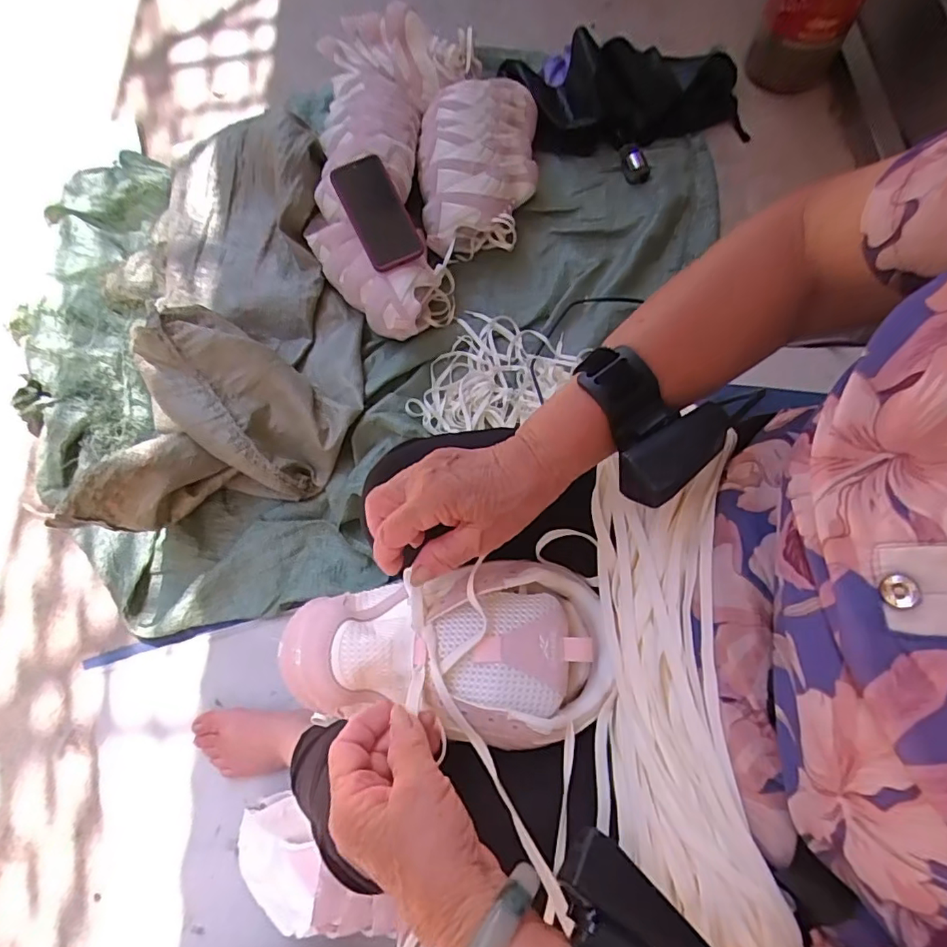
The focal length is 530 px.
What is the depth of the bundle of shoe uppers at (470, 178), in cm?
96.3
